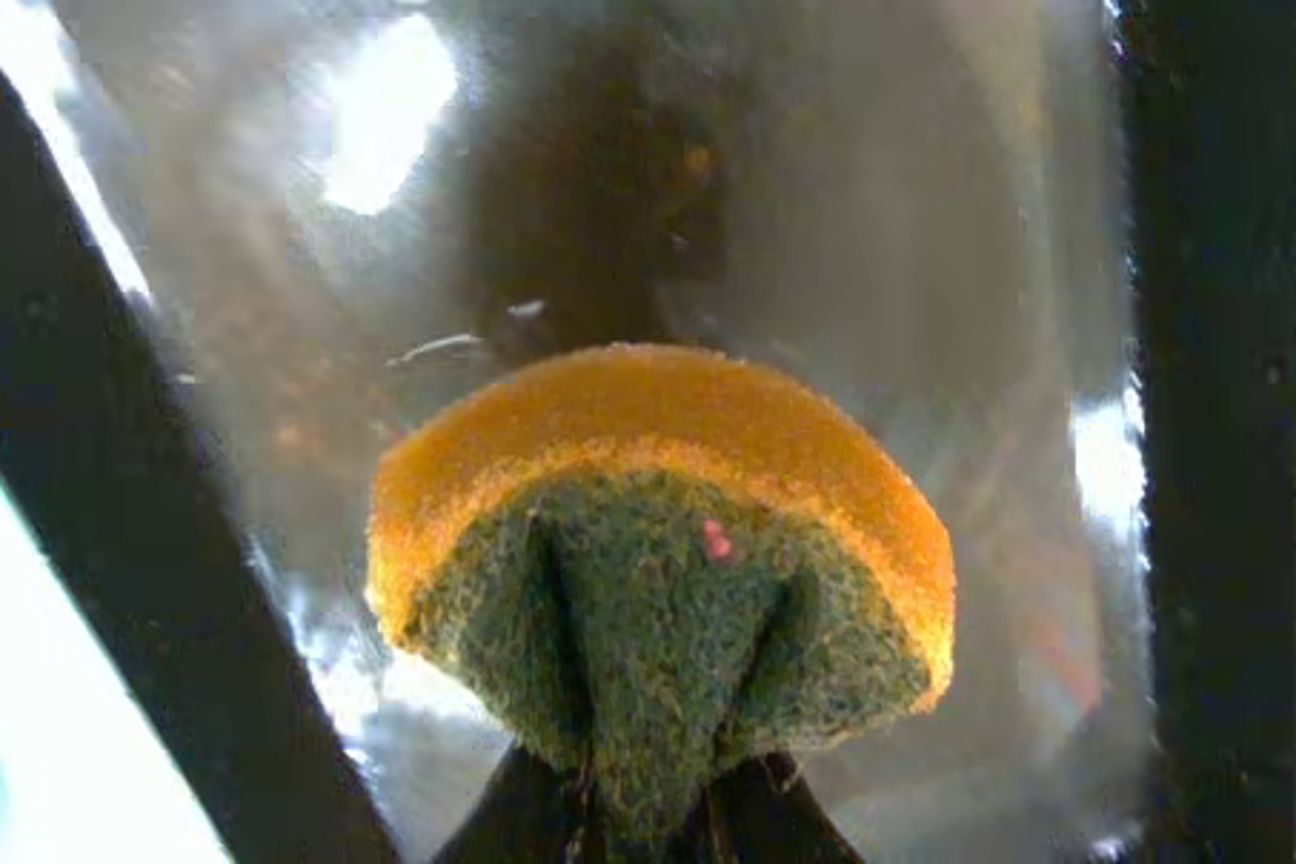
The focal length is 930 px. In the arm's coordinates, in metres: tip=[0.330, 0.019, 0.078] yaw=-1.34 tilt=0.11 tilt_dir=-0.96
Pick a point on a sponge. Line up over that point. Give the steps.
Sponge: pixel (662, 553)
Where the gripper would land: (601, 375)
Gap right in the picture ≈ 0.001 m
Gap up in the picture ≈ 0.025 m (measured parallel to the ground, though from here the point appears below the landing spot)
Picture right, in the arm's axes = (cos(yaw), sin(yaw)) = (cos(-1.34), sin(-1.34)) = (0.229, -0.973)
Picture up, in the arm's axes = (-sin(yaw), cos(yaw)) = (0.973, 0.229)
Move = gap right × picture right + gap up × picture up = 0.001 × (0.229, -0.973) + 0.025 × (0.973, 0.229) = (0.025, 0.005) m
New position = tip + move = (0.330, 0.019) + (0.025, 0.005) = (0.355, 0.024) m
Length of the move = √(0.025² + 0.005²) = 0.025 m
Lined up before the move (within 0.02 m)? 0.025 ≥ 0.02, so no
